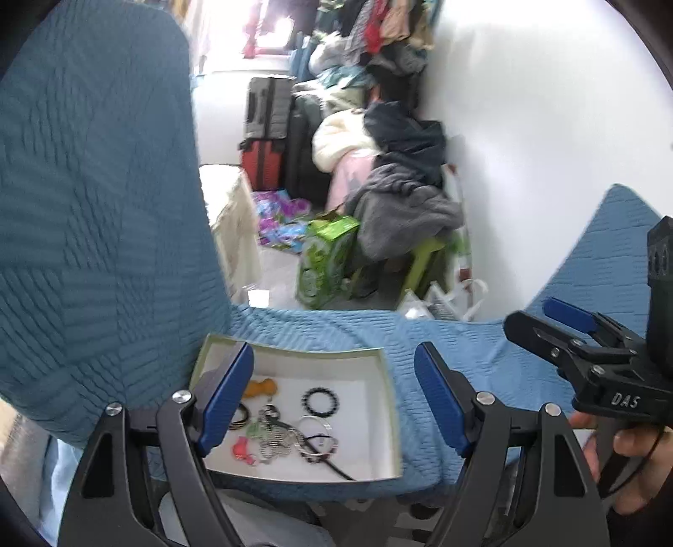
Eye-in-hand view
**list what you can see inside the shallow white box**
It holds a dark beaded loop, some silver-coloured rings, a small orange item, a small pinkish-red item and a few other dark loops and trinkets.

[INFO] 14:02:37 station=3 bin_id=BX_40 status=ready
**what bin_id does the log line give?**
The log gives the bin_id as BX_40.

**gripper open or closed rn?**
The gripper is open, with a wide gap between its jaws.

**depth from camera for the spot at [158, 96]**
Around 16.4 cm.

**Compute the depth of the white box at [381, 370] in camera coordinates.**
I'd say 32.7 cm.

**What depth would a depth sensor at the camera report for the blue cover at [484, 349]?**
The camera is 50.7 cm from the blue cover at [484, 349].

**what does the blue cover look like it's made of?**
It looks like quilted fabric.

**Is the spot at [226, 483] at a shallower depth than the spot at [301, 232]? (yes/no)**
yes

